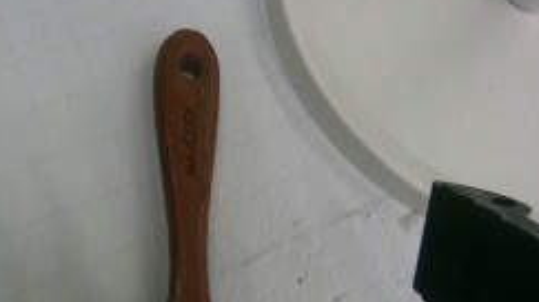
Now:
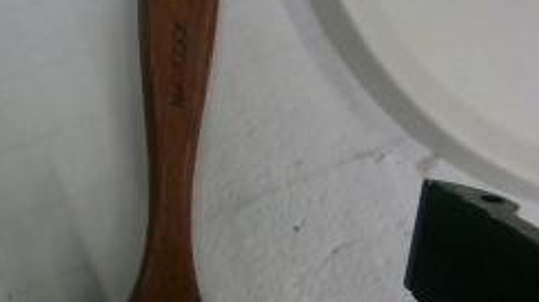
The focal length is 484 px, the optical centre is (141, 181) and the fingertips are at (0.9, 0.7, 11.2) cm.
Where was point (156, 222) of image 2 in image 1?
[178, 274]
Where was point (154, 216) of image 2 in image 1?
[175, 269]
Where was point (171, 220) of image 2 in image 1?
[192, 272]
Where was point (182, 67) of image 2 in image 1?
[193, 144]
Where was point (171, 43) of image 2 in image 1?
[183, 124]
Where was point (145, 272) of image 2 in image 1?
out of view
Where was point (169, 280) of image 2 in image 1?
out of view
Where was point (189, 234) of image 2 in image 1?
[207, 286]
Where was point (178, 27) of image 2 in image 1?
[188, 112]
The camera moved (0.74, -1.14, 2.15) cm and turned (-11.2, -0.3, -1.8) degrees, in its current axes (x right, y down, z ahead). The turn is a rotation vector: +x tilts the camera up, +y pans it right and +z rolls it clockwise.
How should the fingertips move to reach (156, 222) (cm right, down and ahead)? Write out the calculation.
Match in image 1: (178, 274)
Lens distortion: small
With the camera's turn undone = (178, 274) rotated by (11.2, 0.3, 1.8) degrees = (178, 179)
Shift in y = 179 - 222 = -43 px
Pixels from centre = 179 - 181 = -2 px
Depth = (focal length · move down - pixels from centre · move ahead) / shift = (484 · (-1.14) - (-2) · 2.15) / (-43) = (-551.76 - (-4.3)) / (-43) = -547.46 / (-43) = 12.7 cm
Right of the camera = (x - centre x) · depth / focal length = (156 - 141) · 12.7 / 484 = 0.4 cm
Down from the camera = (y - centre y) · depth / focal length = (222 - 181) · 12.7 / 484 = 1.1 cm
Offset = (right, down, depth) - fingertips = (0.4, 1.1, 12.7) - (0.9, 0.7, 11.2) = (-0.5, 0.4, 1.5) cm
Between the fingers? maybe
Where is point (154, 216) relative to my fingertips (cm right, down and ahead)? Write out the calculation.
Match in image 1: (175, 269)
Lens distortion: small
With the camera's turn undone = (175, 269) rotated by (11.2, 0.3, 1.8) degrees = (176, 175)
Shift in y = 175 - 216 = -41 px
Pixels from centre = 175 - 181 = -6 px
Depth = (focal length · move down - pixels from centre · move ahead) / shift = (484 · (-1.14) - (-6) · 2.15) / (-41) = (-551.76 - (-12.9)) / (-41) = -538.86 / (-41) = 13.1 cm
Right of the camera = (x - centre x) · depth / focal length = (154 - 141) · 13.1 / 484 = 0.4 cm
Down from the camera = (y - centre y) · depth / focal length = (216 - 181) · 13.1 / 484 = 0.9 cm
Offset = (right, down, depth) - fingertips = (0.4, 0.9, 13.1) - (0.9, 0.7, 11.2) = (-0.5, 0.2, 1.9) cm
Between the fingers? no
